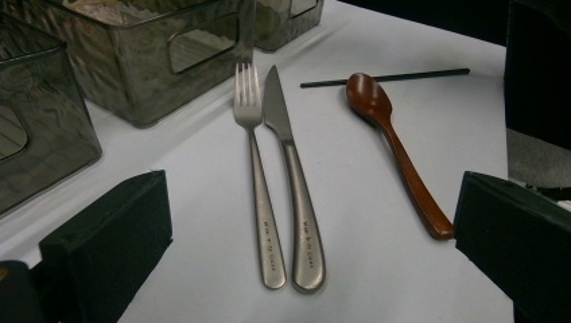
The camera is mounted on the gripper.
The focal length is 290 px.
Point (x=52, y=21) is 2.4 inches above the table.
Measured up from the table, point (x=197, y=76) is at 0.8 inches.
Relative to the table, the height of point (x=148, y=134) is 0.0 inches.
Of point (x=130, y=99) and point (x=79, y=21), point (x=130, y=99) is lower.
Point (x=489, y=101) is 0.0 inches above the table.
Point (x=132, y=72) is 1.8 inches above the table.
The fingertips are 2.7 inches off the table.
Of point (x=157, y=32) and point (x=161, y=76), point (x=161, y=76) is lower.
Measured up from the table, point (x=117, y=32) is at 2.9 inches.
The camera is 6.0 inches above the table.
